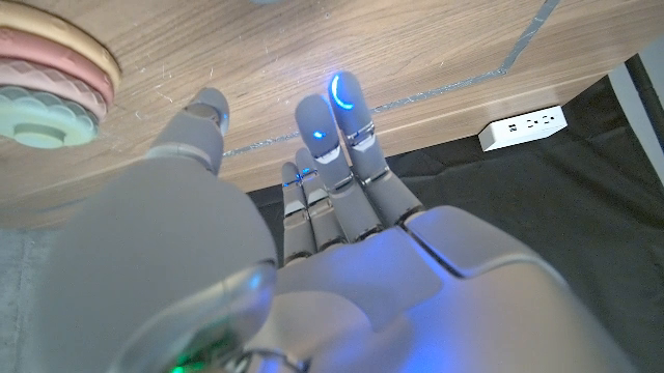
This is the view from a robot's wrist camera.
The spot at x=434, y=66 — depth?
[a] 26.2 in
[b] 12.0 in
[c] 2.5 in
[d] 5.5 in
[b] 12.0 in

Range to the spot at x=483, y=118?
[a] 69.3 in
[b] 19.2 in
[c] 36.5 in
[b] 19.2 in

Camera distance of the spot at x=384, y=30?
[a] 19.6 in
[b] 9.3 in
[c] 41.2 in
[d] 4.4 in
[b] 9.3 in

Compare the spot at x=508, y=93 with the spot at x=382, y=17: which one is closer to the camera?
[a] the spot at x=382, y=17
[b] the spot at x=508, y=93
[a] the spot at x=382, y=17

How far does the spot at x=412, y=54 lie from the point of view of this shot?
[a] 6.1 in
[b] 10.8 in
[b] 10.8 in

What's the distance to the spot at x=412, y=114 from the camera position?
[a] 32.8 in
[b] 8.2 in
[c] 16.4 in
[c] 16.4 in

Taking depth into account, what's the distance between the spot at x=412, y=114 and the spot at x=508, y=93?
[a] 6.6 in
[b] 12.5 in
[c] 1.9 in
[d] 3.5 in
[a] 6.6 in

